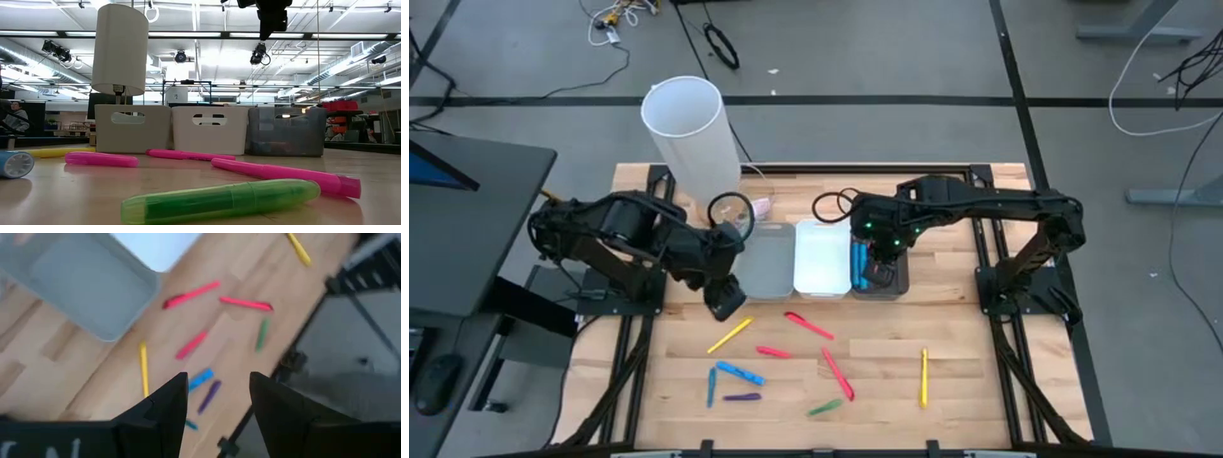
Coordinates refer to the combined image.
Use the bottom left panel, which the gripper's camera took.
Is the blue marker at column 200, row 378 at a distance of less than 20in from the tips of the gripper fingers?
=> Yes.
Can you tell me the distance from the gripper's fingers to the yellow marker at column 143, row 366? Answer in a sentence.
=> The yellow marker at column 143, row 366 sits 322mm from the gripper's fingertips.
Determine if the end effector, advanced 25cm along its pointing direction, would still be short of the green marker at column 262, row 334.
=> Yes.
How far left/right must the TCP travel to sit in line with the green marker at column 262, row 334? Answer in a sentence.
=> In the left-right direction, the green marker at column 262, row 334 is displaced from the claw by 135mm to the right.
